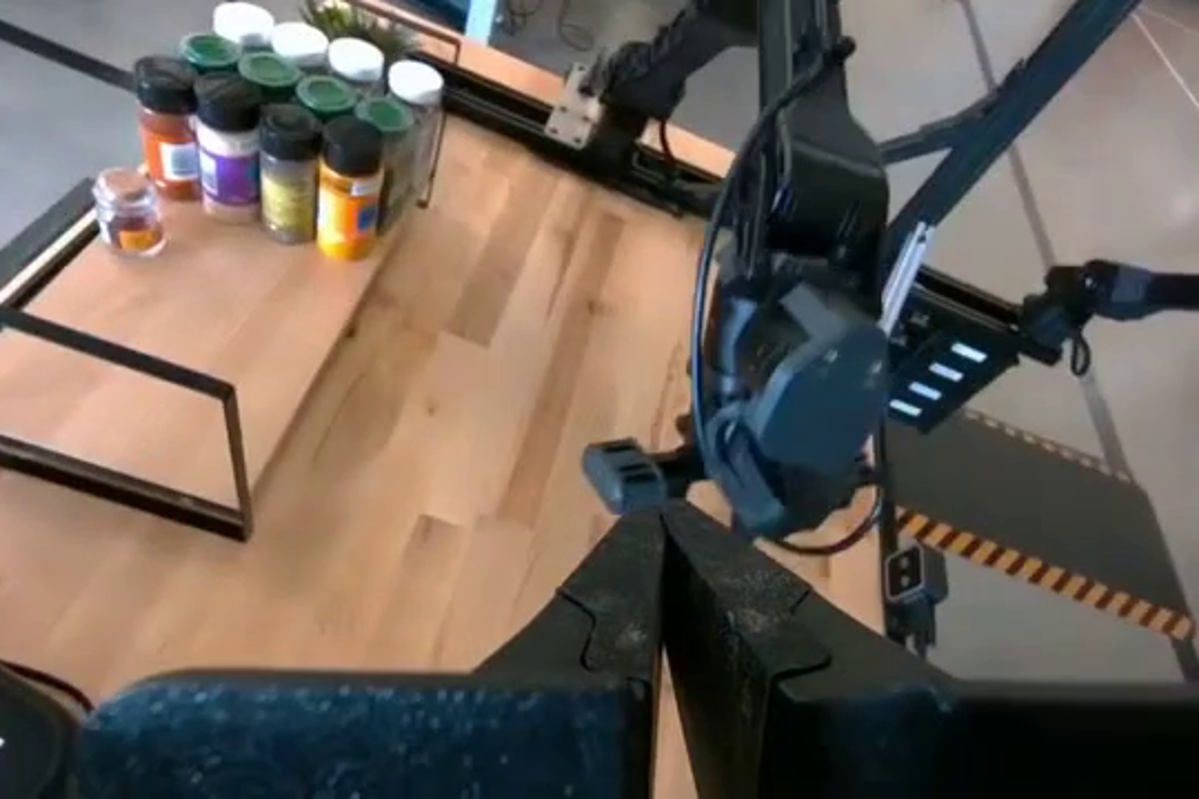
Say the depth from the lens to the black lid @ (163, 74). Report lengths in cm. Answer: ~52 cm
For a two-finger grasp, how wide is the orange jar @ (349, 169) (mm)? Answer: ~45 mm
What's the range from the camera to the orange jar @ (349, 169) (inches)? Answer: ~21 in
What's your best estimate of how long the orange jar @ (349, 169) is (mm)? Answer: ~113 mm
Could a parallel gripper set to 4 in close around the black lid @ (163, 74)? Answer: yes
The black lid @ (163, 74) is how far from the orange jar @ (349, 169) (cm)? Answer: ~14 cm
